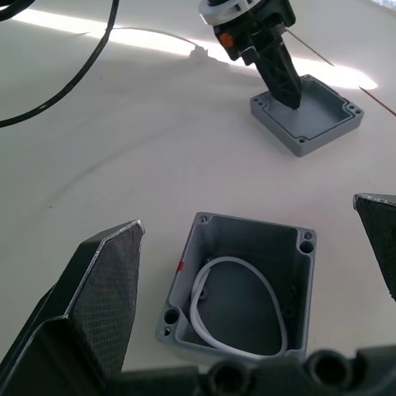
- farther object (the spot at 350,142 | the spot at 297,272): the spot at 350,142
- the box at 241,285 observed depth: 20.7 centimeters
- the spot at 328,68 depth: 38.1 centimeters
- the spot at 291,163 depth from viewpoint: 28.6 centimeters
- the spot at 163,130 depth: 32.4 centimeters
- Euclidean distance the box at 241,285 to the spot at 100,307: 14.8 centimeters
